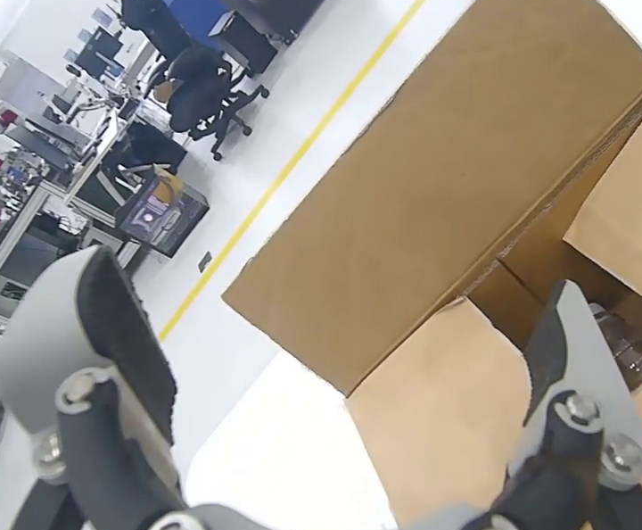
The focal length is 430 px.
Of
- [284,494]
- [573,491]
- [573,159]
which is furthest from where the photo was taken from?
[284,494]

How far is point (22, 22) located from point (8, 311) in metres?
3.524

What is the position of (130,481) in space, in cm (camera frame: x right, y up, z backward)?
(-3.1, -3.5, -6.9)

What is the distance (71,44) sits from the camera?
478.9 centimetres

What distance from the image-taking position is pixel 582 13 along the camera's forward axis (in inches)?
9.64

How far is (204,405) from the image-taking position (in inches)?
71.30

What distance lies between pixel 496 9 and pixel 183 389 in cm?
203.3

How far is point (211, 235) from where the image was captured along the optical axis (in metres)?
2.575

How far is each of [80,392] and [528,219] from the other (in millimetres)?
281

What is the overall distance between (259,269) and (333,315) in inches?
2.43

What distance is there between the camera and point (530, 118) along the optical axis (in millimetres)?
265

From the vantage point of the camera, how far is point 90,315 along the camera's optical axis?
8.9 cm

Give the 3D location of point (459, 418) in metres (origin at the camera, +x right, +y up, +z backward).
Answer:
(0.082, -0.090, -0.247)

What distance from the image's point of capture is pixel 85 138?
352.7 centimetres

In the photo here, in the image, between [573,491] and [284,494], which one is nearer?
[573,491]

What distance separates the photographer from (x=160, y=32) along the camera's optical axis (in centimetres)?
294.2

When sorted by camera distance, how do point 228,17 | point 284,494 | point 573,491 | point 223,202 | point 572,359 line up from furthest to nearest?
point 228,17 → point 223,202 → point 284,494 → point 572,359 → point 573,491

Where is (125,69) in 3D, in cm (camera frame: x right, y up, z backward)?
(-203.9, 203.6, -440.9)

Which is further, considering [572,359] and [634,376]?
[634,376]

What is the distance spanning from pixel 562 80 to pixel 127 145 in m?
3.479

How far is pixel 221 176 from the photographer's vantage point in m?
2.953

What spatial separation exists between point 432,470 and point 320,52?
2986mm

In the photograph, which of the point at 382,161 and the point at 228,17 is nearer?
the point at 382,161
